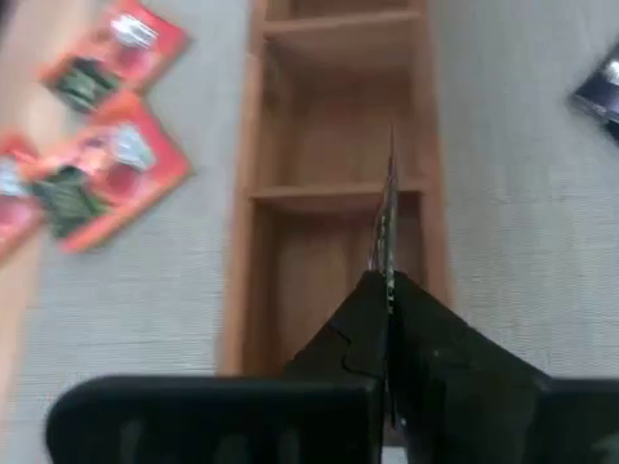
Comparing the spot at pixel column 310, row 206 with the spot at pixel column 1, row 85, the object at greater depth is the spot at pixel column 1, row 85.
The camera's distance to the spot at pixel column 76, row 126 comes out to 25 cm.
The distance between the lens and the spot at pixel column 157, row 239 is 22 cm.
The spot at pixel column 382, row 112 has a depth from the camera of 21 cm.
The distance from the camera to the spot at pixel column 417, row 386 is 7 cm.
